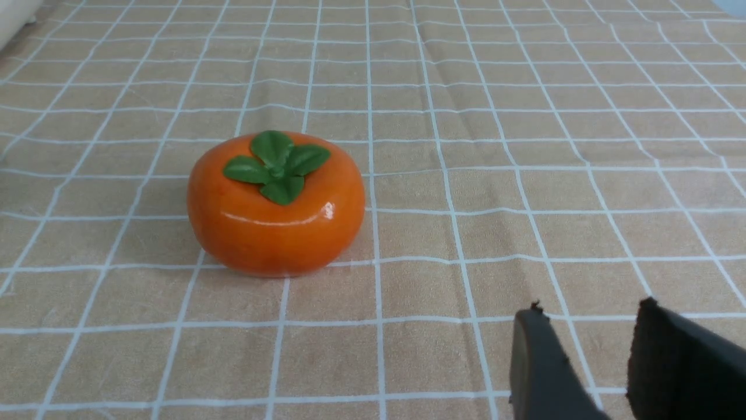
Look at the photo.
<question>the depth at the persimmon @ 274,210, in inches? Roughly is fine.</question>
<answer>Approx. 10 inches.</answer>
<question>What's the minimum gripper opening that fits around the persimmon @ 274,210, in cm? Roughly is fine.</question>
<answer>Approx. 9 centimeters.</answer>
